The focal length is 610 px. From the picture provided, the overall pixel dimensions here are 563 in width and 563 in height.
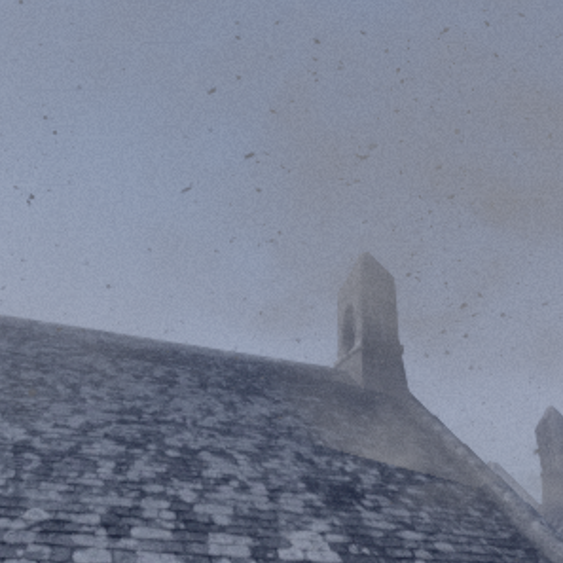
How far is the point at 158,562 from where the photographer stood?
8064 mm

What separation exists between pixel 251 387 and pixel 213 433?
8.92 ft

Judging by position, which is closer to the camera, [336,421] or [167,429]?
[167,429]

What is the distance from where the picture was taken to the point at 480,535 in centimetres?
1077

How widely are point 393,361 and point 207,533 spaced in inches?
366

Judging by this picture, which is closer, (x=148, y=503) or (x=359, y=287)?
(x=148, y=503)

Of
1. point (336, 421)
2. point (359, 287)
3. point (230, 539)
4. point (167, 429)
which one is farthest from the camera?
point (359, 287)

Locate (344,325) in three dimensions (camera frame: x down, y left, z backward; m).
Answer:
(1.42, -1.91, -18.60)

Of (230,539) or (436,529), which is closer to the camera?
(230,539)

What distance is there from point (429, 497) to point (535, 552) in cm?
199

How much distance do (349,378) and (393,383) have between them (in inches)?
47.0

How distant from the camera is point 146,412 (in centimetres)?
1194

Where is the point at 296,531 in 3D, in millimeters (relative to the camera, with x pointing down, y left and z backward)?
(3982, -235, -9489)

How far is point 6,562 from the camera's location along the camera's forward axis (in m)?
7.39

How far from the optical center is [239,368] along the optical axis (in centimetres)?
1555

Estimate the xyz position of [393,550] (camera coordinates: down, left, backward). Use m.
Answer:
(4.35, -1.79, -9.67)

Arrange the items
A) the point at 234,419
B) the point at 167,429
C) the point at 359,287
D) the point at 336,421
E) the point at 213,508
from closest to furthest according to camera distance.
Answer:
1. the point at 213,508
2. the point at 167,429
3. the point at 234,419
4. the point at 336,421
5. the point at 359,287

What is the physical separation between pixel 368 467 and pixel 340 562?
3227mm

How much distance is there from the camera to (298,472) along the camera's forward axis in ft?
36.8

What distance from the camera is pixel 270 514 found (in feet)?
31.9

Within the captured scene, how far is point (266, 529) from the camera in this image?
368 inches

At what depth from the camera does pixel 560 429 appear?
31.2 meters

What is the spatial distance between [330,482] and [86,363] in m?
6.12
